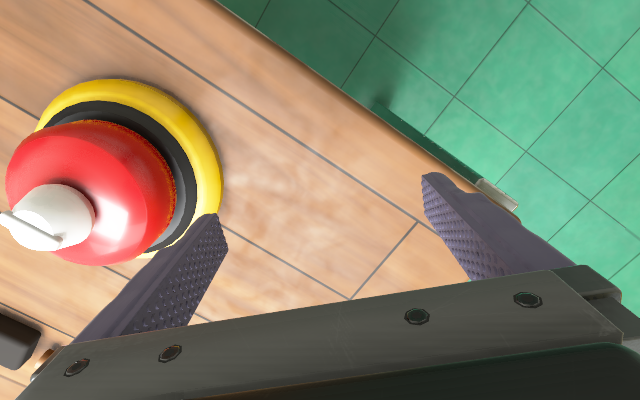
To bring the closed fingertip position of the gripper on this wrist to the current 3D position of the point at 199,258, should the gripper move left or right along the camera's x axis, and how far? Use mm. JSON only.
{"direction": "left", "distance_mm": 56}

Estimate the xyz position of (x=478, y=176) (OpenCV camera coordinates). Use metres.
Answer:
(0.151, -0.022, 0.323)

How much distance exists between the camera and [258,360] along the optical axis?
0.063 meters

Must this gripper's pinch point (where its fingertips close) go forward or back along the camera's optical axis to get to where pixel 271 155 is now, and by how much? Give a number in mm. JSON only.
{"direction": "forward", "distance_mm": 87}

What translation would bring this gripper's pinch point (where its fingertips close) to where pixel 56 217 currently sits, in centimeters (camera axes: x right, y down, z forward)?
(-14.4, 0.2, 0.0)

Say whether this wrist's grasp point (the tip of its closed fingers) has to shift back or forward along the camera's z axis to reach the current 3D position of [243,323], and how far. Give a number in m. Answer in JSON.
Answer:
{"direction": "back", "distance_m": 0.112}

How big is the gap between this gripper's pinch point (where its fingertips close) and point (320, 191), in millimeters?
98

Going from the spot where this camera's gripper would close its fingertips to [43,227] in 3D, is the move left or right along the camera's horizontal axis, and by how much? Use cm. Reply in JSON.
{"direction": "left", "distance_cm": 15.0}

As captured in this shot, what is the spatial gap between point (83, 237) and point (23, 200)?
1.39 inches

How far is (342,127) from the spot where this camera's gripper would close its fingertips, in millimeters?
102

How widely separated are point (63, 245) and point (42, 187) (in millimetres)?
35

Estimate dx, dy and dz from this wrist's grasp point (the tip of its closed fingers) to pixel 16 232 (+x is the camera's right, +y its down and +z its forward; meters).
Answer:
(-0.163, 0.010, -0.003)

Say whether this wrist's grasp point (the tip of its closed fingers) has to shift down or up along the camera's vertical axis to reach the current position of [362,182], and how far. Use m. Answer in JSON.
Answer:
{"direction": "up", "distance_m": 0.022}

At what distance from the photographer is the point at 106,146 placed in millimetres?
206

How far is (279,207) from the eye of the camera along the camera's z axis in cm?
28.9

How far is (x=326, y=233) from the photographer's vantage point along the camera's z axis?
0.297m

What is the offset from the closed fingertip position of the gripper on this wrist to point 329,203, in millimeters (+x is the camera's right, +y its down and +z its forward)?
(8, -5, 101)

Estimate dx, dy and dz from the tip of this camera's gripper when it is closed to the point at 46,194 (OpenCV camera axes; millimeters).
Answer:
(-153, -11, 4)

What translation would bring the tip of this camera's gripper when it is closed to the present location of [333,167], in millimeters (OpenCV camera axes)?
(11, -34, 89)

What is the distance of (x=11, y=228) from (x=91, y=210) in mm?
37
